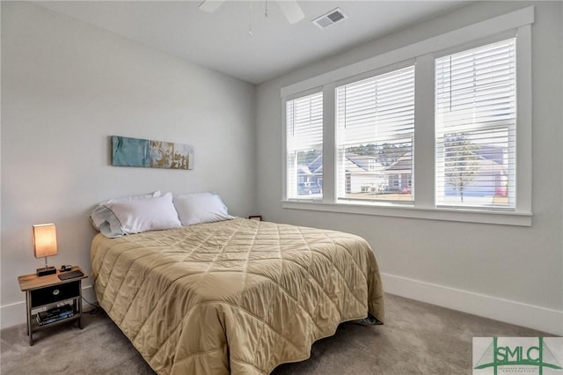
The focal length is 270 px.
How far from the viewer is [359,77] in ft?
10.2

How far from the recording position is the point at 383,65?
289 cm

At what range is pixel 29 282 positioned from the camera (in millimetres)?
2043

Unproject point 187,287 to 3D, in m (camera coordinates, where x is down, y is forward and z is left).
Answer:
(0.49, 1.31, 0.46)

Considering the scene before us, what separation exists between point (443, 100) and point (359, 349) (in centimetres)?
231

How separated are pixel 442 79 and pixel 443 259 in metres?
1.73

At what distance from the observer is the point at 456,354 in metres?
1.79

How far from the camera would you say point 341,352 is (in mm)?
1804

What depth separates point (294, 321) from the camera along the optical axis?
1519 millimetres

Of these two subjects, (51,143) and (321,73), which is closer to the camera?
(51,143)

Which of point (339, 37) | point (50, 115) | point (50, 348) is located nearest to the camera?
point (50, 348)

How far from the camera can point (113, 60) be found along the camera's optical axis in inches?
110

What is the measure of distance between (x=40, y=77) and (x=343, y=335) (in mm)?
3362

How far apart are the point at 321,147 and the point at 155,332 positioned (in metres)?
2.77

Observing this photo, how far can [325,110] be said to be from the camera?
11.3 ft

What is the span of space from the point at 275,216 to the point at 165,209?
1.72 m

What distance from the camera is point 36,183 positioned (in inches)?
92.2

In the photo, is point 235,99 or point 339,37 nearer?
point 339,37

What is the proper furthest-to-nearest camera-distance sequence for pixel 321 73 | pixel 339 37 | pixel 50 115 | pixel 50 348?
pixel 321 73 → pixel 339 37 → pixel 50 115 → pixel 50 348

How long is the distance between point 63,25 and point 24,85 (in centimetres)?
70

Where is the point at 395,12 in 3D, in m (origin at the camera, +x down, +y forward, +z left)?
(-1.65, 2.52, -1.08)

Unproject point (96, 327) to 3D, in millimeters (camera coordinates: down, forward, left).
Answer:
(1146, 2176, 1513)

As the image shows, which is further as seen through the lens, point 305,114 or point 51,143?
point 305,114
